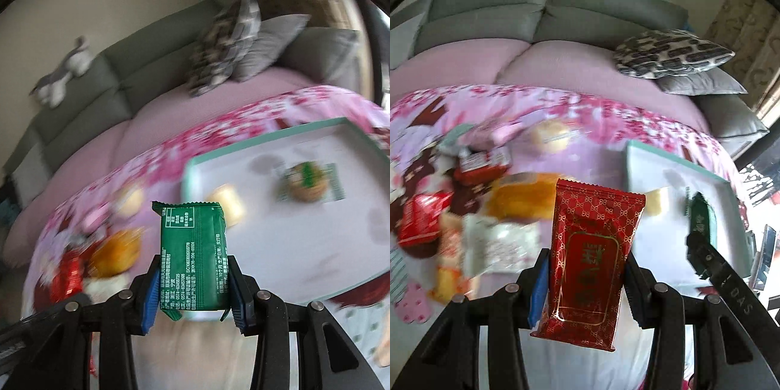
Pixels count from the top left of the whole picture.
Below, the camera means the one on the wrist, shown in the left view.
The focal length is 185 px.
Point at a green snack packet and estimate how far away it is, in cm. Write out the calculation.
Location: (193, 255)
Edges: (160, 261), (227, 256)
Apparent span = sqrt((227 - 160)**2 + (261 - 256)**2) = 67 px
Physical span ~ 3.8 cm
Distance = focal length * physical span / apparent span = 185 * 3.8 / 67 = 10.5 cm
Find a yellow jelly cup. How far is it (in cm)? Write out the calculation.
Location: (227, 204)
Edges: (216, 188), (240, 220)
Apparent span = sqrt((240 - 216)**2 + (220 - 188)**2) = 40 px
Physical span ~ 4.7 cm
Distance = focal length * physical span / apparent span = 185 * 4.7 / 40 = 21.7 cm
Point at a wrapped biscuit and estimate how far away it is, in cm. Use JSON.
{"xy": [308, 183], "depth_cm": 17.9}
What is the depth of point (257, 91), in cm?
40.9
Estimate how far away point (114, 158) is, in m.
0.592
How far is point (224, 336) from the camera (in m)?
0.150
